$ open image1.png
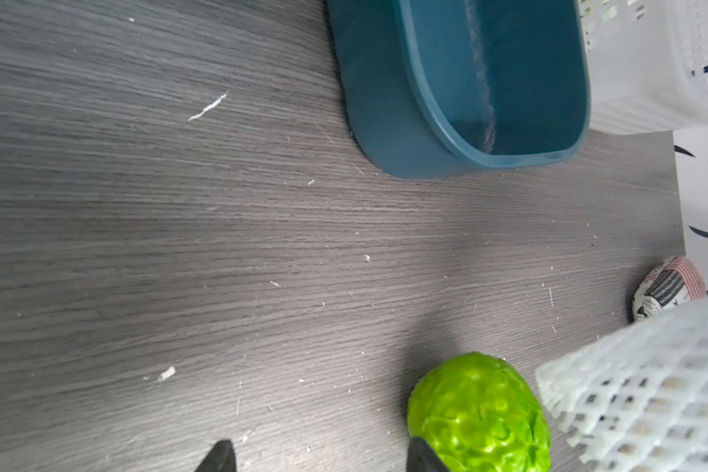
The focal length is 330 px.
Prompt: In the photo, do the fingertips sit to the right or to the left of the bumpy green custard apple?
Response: Left

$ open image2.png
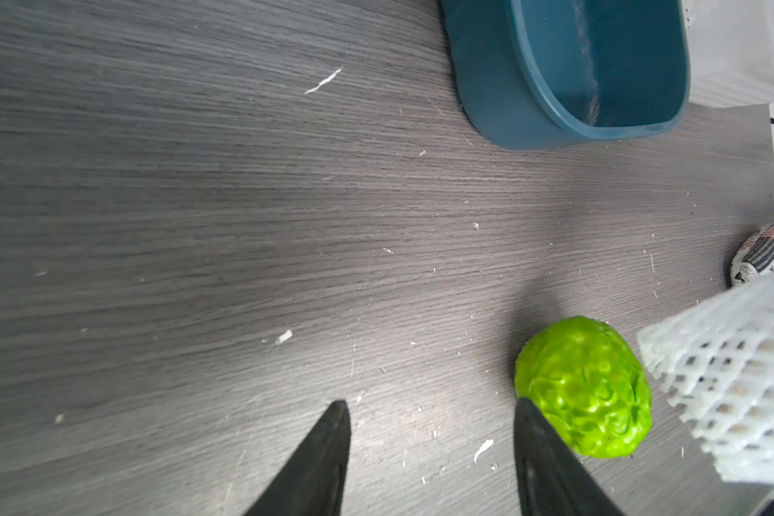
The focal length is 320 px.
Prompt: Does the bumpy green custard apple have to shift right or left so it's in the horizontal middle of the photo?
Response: Left

